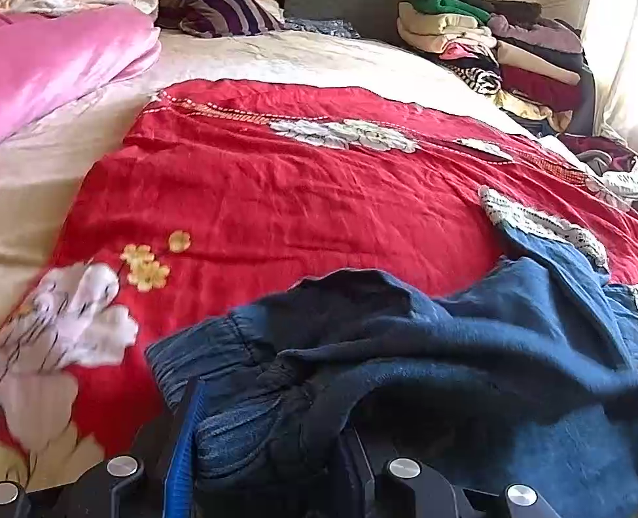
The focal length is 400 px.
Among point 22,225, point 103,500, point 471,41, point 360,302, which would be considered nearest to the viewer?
point 103,500

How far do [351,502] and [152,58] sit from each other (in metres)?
0.929

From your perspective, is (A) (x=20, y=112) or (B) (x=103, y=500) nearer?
(B) (x=103, y=500)

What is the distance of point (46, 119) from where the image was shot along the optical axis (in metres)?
0.482

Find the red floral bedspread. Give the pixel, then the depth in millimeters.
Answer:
(300, 202), 339 millimeters

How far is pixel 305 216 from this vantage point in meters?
0.327

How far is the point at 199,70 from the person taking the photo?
30.73 inches

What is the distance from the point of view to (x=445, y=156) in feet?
1.716

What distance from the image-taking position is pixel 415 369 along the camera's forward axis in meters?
0.112

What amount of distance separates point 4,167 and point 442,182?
1.677ft

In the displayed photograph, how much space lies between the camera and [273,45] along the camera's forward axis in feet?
3.882

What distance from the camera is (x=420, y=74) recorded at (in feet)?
3.958

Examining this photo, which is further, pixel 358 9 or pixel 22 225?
pixel 358 9

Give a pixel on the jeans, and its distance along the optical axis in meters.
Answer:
(476, 359), 0.120 meters

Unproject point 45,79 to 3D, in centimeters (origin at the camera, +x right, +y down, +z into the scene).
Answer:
(-38.8, -27.9, 44.9)

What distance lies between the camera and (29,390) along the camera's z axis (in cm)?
15.6

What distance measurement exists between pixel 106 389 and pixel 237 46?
46.35 inches

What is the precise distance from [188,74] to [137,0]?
61.6 centimetres

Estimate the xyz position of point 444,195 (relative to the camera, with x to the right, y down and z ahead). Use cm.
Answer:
(13.8, -7.0, 42.2)
